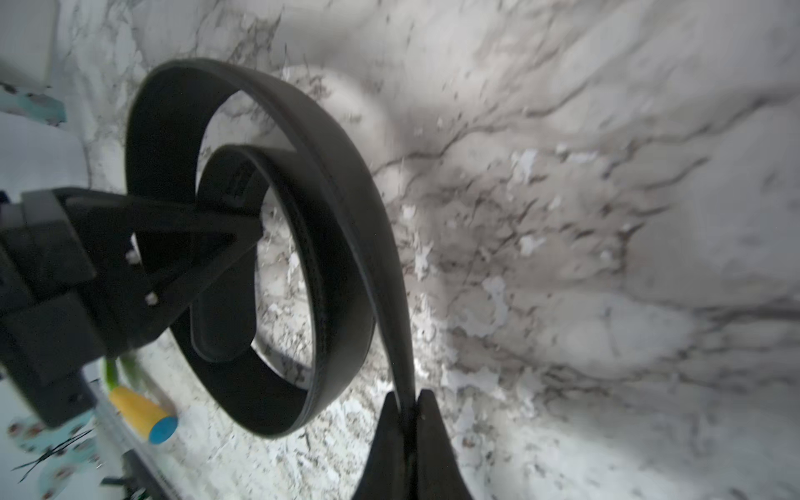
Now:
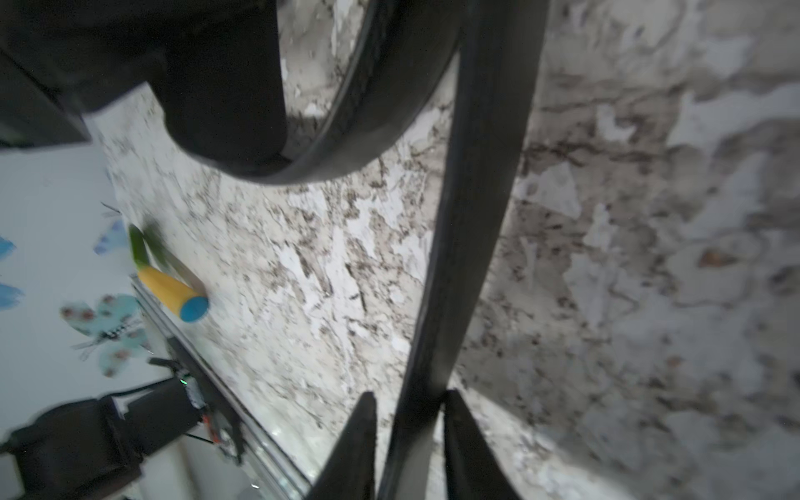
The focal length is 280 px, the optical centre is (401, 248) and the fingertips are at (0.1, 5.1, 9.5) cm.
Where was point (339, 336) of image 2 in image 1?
[291, 465]
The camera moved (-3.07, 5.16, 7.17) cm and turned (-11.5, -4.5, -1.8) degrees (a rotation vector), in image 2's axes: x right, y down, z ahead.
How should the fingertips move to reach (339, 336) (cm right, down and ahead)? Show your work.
Match in image 1: (291, 465)
Lens distortion: small, but non-square pixels can throw off triangulation
Depth by eye ≈ 15.1 cm
Right of the camera ≈ -3.4 cm
Down from the camera ≈ 4.4 cm
Offset = (right, down, depth) − fingertips = (-3.4, 4.4, 15.1) − (0.1, 5.1, 9.5) = (-3.5, -0.7, 5.6) cm
Is that point where the fingertips would close? no
